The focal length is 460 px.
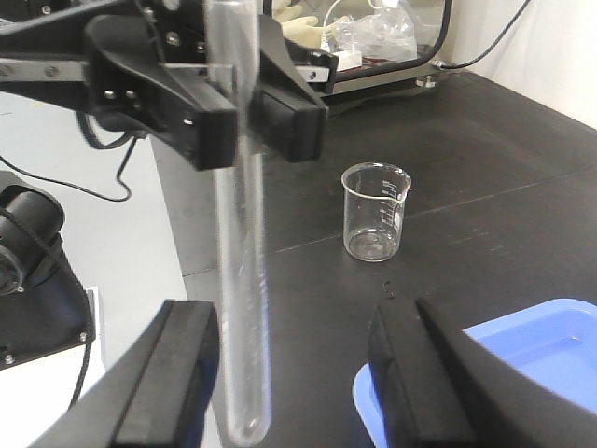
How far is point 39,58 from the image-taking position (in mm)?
174

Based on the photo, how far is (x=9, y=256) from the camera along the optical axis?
430 mm

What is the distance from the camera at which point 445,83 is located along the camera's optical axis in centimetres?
105.5

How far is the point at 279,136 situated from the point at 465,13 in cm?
101.7

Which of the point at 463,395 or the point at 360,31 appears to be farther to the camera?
the point at 360,31

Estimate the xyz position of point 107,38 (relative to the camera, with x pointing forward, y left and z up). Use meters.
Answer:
(0.166, 0.068, 0.061)

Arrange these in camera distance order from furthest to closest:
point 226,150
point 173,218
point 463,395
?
point 173,218, point 226,150, point 463,395

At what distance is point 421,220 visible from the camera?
0.635 meters

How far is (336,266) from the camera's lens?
1.837 ft

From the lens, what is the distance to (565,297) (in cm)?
51.3

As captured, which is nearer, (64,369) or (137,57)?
(137,57)

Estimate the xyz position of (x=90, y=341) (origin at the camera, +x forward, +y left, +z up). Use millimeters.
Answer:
(495, 221, -139)

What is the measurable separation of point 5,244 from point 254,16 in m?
0.394

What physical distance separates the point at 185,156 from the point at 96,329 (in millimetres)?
432

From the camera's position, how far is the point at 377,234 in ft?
1.777

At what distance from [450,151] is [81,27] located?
0.709 metres

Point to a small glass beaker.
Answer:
(375, 210)

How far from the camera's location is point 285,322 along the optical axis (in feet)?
1.608
